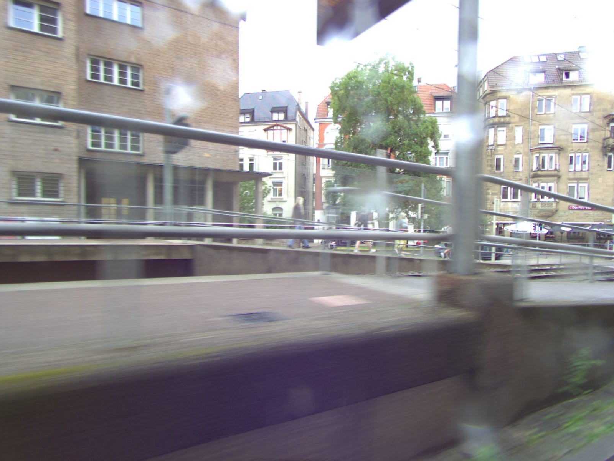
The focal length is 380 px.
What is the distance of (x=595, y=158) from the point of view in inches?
1811

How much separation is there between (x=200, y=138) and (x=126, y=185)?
1.25 feet

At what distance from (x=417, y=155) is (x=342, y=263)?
18030 millimetres

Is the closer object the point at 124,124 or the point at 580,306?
the point at 124,124

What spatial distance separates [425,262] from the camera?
8.28 feet

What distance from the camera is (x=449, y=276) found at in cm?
261

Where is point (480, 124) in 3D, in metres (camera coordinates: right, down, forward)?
(1.16, -0.68, 2.58)

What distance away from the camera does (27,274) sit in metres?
8.17

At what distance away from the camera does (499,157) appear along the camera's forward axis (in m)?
48.3

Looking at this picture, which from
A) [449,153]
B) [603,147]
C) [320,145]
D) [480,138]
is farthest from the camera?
[603,147]

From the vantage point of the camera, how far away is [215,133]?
1666 mm

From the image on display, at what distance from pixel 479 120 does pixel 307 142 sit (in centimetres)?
137

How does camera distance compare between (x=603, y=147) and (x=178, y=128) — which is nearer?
(x=178, y=128)

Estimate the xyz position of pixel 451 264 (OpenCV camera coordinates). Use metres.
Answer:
(1.02, 0.23, 2.69)

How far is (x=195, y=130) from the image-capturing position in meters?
1.66

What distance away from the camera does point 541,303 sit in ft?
10.2

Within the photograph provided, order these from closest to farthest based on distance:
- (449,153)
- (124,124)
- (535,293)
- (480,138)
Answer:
(124,124), (480,138), (449,153), (535,293)

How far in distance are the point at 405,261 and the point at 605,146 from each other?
150 ft

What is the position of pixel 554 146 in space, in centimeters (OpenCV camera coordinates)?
(2958, -963, 4616)

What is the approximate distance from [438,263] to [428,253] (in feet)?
0.47

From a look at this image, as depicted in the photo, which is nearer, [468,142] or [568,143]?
[468,142]

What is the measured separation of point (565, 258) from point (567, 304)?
2142cm

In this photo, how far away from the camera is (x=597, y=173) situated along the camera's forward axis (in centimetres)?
4603
